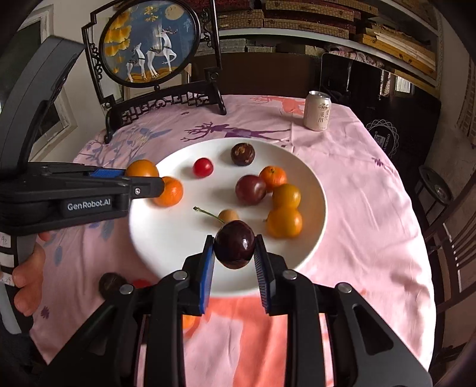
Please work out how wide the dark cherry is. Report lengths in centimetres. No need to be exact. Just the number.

3

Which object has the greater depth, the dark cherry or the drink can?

drink can

